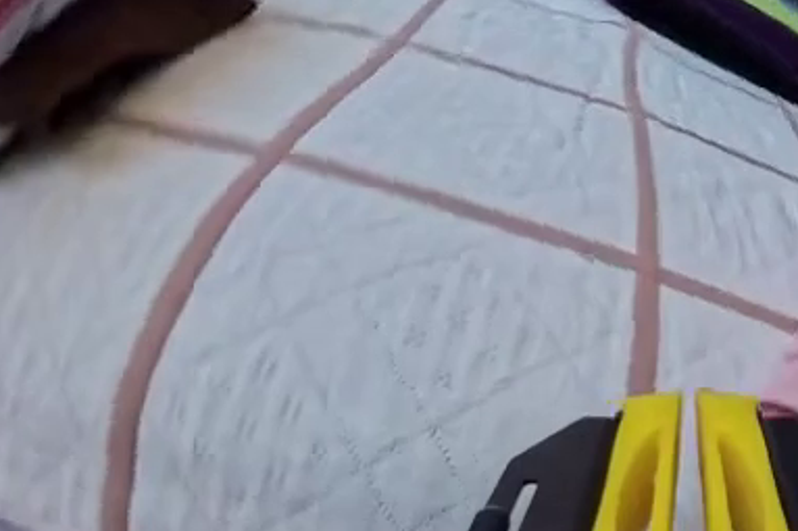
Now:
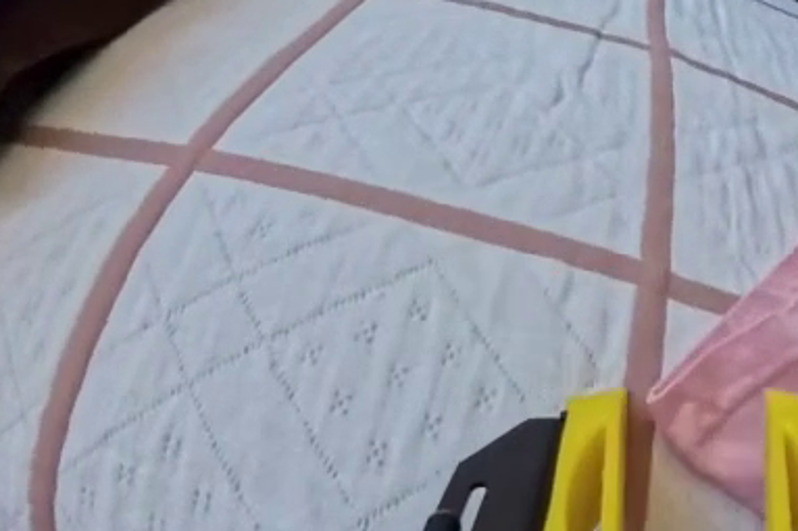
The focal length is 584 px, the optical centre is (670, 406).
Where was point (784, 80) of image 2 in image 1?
[737, 140]
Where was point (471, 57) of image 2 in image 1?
[490, 106]
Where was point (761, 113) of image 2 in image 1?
[719, 162]
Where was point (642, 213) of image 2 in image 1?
[636, 226]
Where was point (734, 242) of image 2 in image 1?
[705, 250]
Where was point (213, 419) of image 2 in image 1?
[305, 343]
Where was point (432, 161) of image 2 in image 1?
[472, 177]
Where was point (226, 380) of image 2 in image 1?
[316, 314]
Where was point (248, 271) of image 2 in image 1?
[333, 239]
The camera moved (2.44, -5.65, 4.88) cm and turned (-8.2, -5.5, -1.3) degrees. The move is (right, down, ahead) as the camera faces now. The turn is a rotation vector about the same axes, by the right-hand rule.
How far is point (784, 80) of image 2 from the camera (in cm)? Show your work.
Same point in image 1: (737, 140)
Lens distortion: too large to triangulate
Depth ≈ 36.7 cm
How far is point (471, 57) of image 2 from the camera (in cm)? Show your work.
Same point in image 1: (490, 106)
Lens distortion: too large to triangulate
Depth ≈ 25.9 cm
